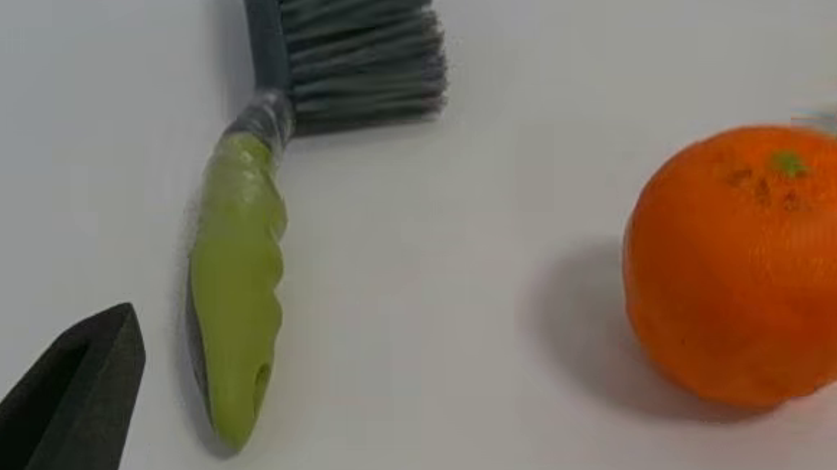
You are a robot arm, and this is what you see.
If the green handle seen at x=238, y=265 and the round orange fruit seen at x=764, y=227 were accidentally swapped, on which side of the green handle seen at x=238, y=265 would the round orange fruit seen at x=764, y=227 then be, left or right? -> left
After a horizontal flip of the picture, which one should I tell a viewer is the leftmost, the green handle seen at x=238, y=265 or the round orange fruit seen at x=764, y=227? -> the round orange fruit
